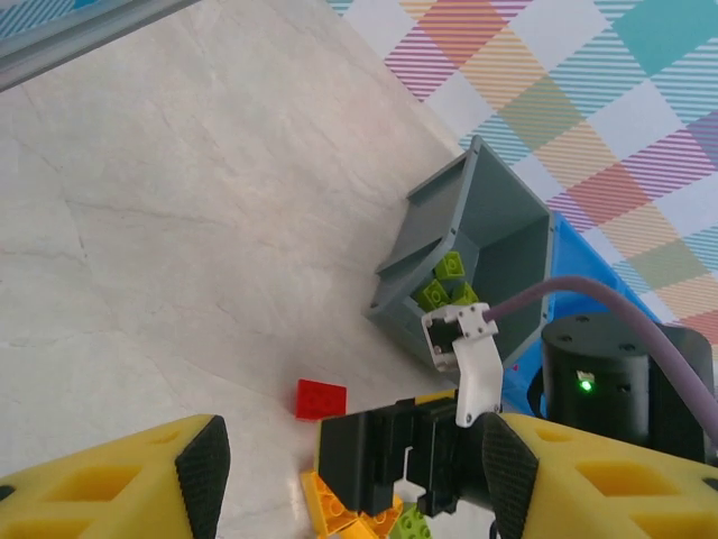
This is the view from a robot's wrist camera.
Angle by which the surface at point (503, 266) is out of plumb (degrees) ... 1 deg
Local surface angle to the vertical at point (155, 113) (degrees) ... 90 deg
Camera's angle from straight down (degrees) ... 43 deg
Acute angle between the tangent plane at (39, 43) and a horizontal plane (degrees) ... 25 deg
